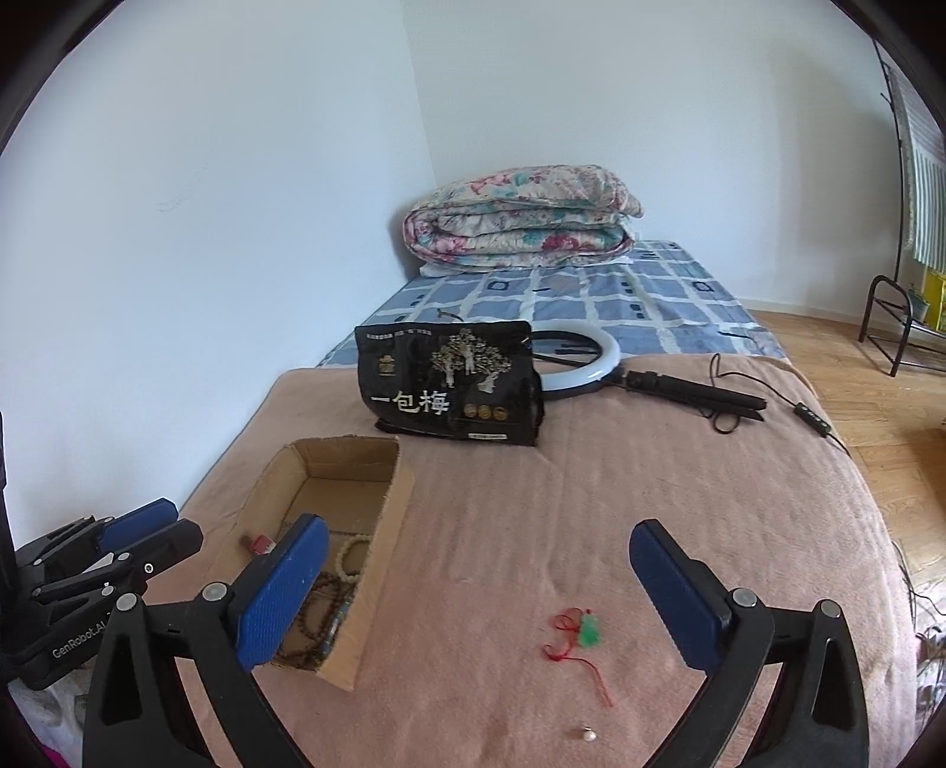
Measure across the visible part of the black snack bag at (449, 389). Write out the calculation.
Physical span ≈ 14.2 cm
Edge pixels: (448, 323), (450, 437)
Span in the image = sqrt((450 - 448)^2 + (437 - 323)^2) = 114 px
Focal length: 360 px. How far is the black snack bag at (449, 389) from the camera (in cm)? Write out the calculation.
Distance = focal length * physical span / span in the image = 360 * 14.2 / 114 = 44.8 cm
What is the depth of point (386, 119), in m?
0.94
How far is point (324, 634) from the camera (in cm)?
25.9
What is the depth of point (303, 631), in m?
0.27
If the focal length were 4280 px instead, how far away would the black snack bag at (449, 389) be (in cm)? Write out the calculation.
Distance = focal length * physical span / span in the image = 4280 * 14.2 / 114 = 533.1 cm
